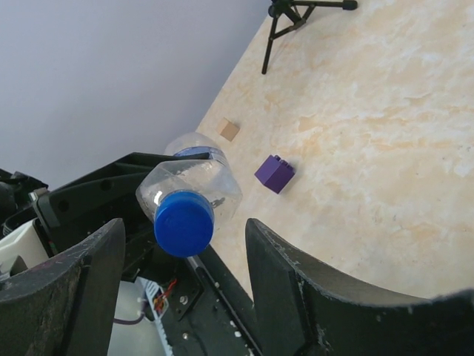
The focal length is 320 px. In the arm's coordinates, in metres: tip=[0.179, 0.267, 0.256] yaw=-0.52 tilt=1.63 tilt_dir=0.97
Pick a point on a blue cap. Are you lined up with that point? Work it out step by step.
Blue cap: pixel (184, 215)
Going straight down, the gripper lands at: (200, 232)
Error right in the picture ≈ -0.002 m
Error up in the picture ≈ 0.008 m
Picture right, in the arm's axes = (cos(yaw), sin(yaw)) = (cos(-0.52), sin(-0.52)) = (0.868, -0.497)
Picture up, in the arm's axes = (-sin(yaw), cos(yaw)) = (0.497, 0.868)
Move = error right × picture right + error up × picture up = -0.002 × (0.868, -0.497) + 0.008 × (0.497, 0.868) = (0.002, 0.008) m
Goal = tip + move = (0.179, 0.267) + (0.002, 0.008) = (0.181, 0.275) m
Length of the move = √(0.002² + 0.008²) = 0.008 m
Lined up (within 0.02 m)? 0.008 < 0.02, so yes
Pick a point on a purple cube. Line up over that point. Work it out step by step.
Purple cube: pixel (275, 172)
Going straight down, the gripper lands at: (200, 232)
Error right in the picture ≈ -0.059 m (measured parallel to the ground, though from here the point appears right of the landing spot)
Error up in the picture ≈ 0.230 m
Picture right, in the arm's axes = (cos(yaw), sin(yaw)) = (cos(-0.52), sin(-0.52)) = (0.868, -0.497)
Picture up, in the arm's axes = (-sin(yaw), cos(yaw)) = (0.497, 0.868)
Move = error right × picture right + error up × picture up = -0.059 × (0.868, -0.497) + 0.230 × (0.497, 0.868) = (0.063, 0.229) m
Goal = tip + move = (0.179, 0.267) + (0.063, 0.229) = (0.242, 0.496) m
Length of the move = √(0.063² + 0.229²) = 0.238 m
Lined up to begin with (within 0.02 m)? 0.238 ≥ 0.02, so no
